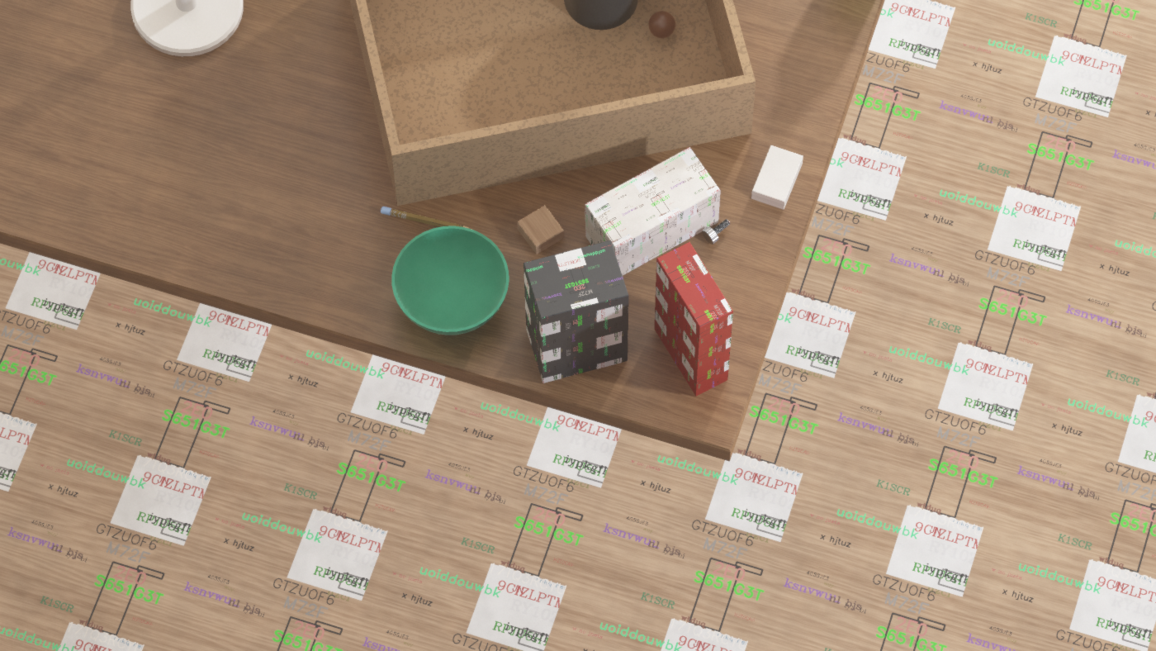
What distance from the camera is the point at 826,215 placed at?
501.0cm

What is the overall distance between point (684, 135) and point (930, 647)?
951mm

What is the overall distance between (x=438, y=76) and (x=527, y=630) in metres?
0.896

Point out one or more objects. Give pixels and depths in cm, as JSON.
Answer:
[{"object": "block", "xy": [540, 230], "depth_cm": 407.1}]

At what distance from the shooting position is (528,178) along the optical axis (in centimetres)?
411.7

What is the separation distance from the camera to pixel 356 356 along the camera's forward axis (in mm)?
4926

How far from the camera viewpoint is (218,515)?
4.832 m

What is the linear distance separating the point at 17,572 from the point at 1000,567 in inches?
49.59

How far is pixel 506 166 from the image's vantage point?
4.080 meters

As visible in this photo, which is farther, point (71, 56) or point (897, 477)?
point (897, 477)

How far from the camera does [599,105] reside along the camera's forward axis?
4021 mm

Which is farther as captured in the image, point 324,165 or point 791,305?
point 791,305

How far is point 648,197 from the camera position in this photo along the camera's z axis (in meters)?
4.021

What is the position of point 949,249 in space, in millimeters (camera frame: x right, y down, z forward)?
(494, -102, 4988)

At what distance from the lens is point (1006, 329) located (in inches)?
194.41

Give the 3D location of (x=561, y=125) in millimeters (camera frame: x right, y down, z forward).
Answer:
(-18, -214, 4024)

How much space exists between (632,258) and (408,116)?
31.1 centimetres
